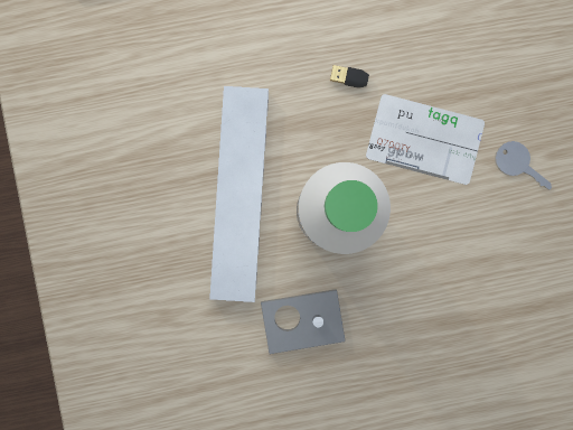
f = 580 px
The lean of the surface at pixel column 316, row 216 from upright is 33°.
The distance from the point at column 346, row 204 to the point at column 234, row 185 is 14.1 cm.
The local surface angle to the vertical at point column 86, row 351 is 90°.
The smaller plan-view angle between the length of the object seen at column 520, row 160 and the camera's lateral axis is 20°.
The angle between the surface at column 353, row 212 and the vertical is 90°.
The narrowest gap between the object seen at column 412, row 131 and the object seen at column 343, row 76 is 1.5 cm.
